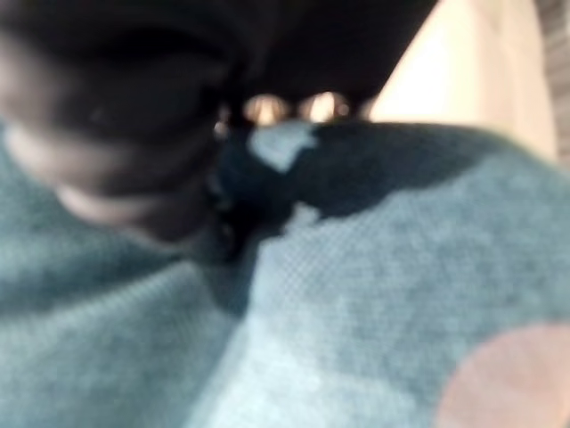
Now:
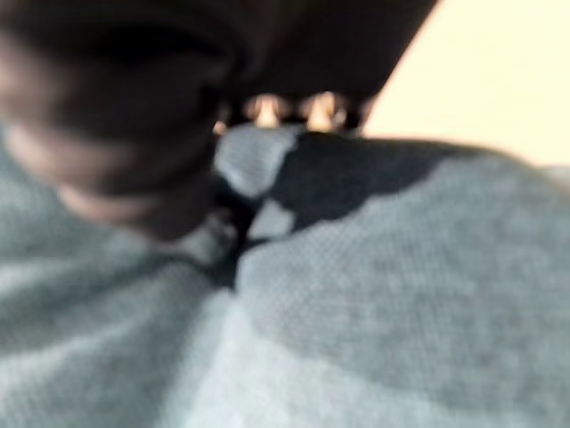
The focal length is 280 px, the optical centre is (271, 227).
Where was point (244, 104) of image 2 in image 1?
on the gripper
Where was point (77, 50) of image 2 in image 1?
on the gripper
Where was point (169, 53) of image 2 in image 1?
on the gripper
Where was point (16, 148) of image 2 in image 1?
on the gripper
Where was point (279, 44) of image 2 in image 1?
on the gripper
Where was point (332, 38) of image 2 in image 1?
on the gripper
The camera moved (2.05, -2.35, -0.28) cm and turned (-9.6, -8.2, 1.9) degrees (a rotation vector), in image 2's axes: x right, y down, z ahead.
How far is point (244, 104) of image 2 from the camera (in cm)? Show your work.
In image 1: it moves with the camera, so can't triangulate
Estimated depth: about 9.3 cm
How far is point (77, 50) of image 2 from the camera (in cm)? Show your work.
In image 1: it moves with the camera, so can't triangulate
Estimated depth: about 3.9 cm
